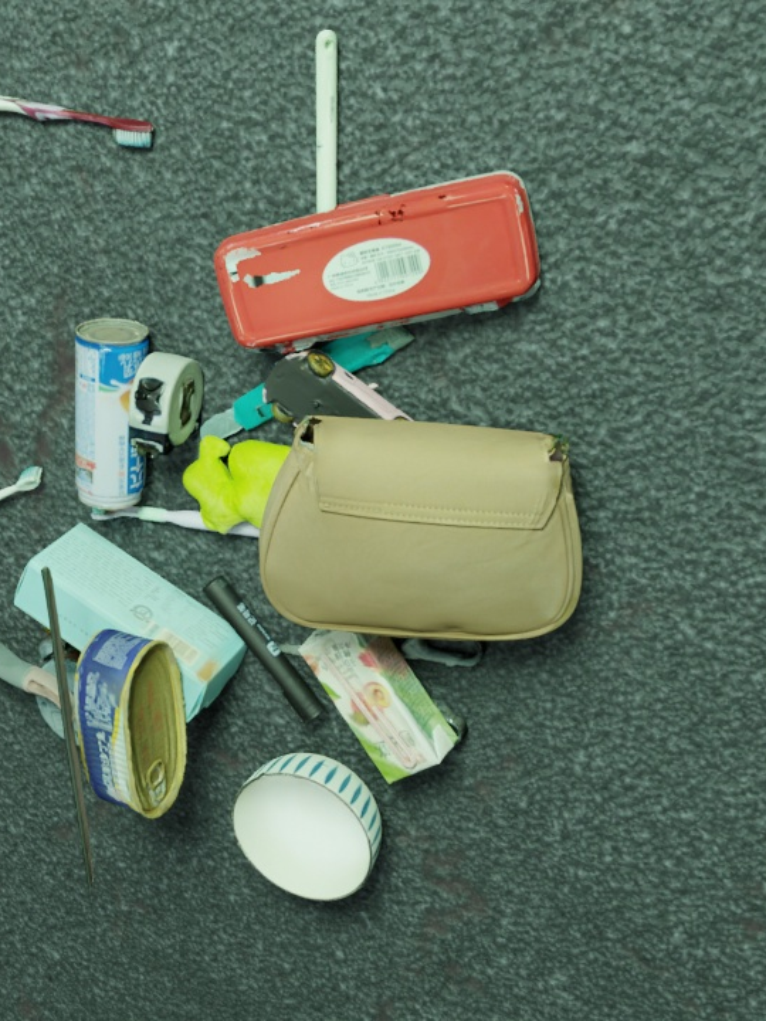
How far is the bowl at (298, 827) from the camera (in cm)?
101.5
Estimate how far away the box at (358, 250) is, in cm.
82.2
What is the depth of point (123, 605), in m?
0.99
